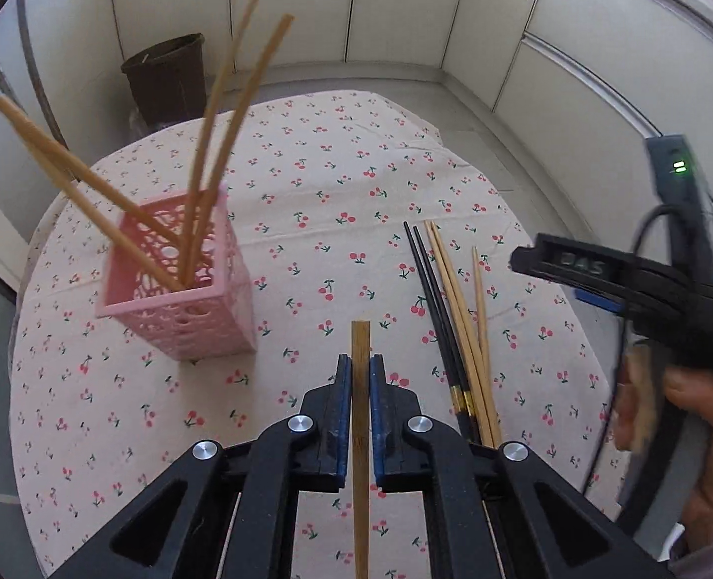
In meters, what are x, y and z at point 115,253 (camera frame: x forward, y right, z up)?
(0.134, -0.138, 0.020)

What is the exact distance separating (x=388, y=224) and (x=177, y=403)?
0.241 metres

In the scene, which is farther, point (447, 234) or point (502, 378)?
point (447, 234)

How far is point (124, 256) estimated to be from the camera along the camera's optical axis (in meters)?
0.144

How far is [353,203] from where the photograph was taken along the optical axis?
0.955ft

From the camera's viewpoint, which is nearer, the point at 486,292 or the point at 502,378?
the point at 502,378

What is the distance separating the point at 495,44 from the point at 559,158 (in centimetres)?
44.6

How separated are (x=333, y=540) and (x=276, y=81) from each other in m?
1.256

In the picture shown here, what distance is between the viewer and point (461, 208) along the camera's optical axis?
0.310 metres

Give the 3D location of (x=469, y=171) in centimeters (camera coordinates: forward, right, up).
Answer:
(35.1, 14.3, 15.0)

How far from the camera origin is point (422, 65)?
985 mm

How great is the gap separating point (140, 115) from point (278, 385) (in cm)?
92.8

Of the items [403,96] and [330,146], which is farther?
[403,96]

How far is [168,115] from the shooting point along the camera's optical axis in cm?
65.1

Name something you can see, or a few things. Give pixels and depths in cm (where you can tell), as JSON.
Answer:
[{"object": "dark brown waste bin", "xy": [169, 80], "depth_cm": 55.8}, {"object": "pink perforated holder", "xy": [184, 289]}, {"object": "cherry-print tablecloth", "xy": [343, 204], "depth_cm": 28.9}, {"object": "bamboo chopstick", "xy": [360, 443], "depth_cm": 11.6}]

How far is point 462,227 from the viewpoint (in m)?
0.297

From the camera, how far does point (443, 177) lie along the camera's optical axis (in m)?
0.334

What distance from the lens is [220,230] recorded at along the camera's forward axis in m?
0.145
